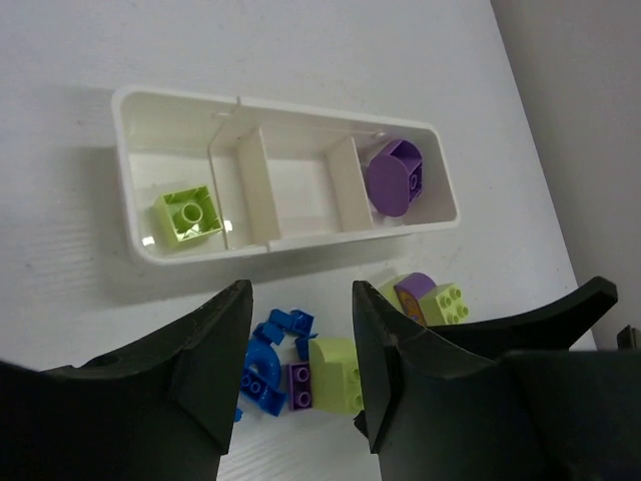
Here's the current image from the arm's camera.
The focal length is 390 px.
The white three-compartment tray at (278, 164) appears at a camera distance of 317 millimetres.
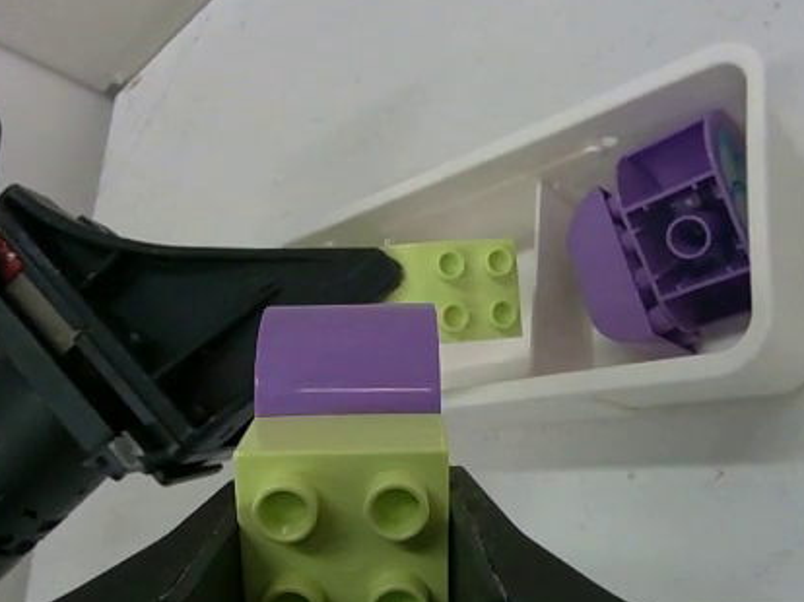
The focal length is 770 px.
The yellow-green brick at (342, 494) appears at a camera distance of 113 millimetres.
